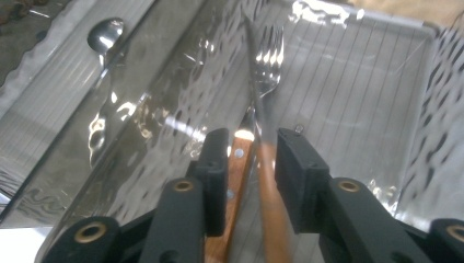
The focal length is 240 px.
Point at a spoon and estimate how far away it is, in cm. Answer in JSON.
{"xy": [105, 34], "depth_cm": 23.4}
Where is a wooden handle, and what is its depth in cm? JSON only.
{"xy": [218, 243], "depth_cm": 13.9}
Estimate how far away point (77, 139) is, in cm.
12.4
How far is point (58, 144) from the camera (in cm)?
11.5
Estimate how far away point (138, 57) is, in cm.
14.3
